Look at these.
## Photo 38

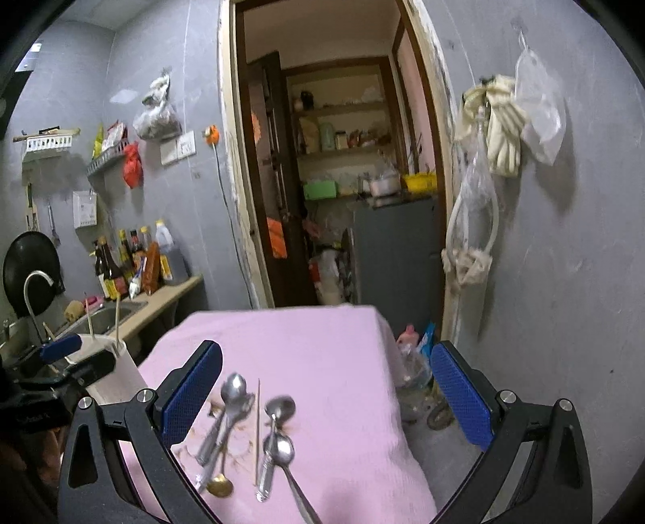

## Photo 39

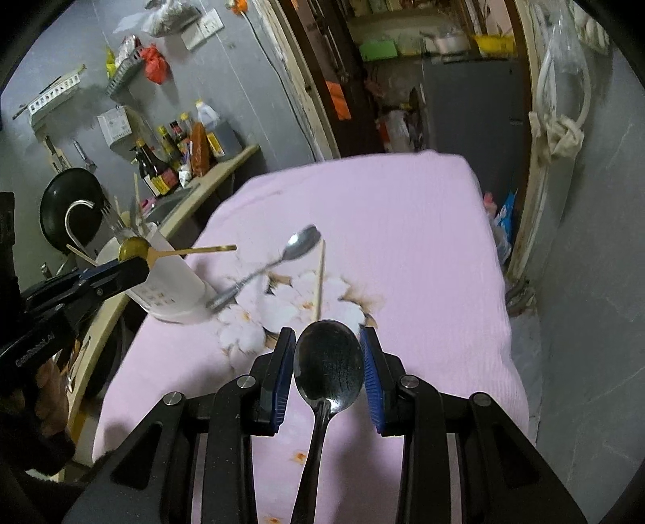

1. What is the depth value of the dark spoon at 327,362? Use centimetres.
10.2 cm
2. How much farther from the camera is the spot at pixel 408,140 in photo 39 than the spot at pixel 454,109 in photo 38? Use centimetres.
80.1 cm
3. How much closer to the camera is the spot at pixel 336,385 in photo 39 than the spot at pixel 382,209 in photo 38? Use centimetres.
99.2 cm
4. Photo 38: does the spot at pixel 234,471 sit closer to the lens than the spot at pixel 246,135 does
Yes
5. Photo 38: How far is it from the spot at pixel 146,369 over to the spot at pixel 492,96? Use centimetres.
98.3 cm
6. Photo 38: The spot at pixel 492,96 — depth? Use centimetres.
38.0 cm
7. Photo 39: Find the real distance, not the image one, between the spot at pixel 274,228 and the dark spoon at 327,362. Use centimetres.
28.2 cm
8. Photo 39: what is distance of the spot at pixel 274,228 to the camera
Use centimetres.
35.4 cm
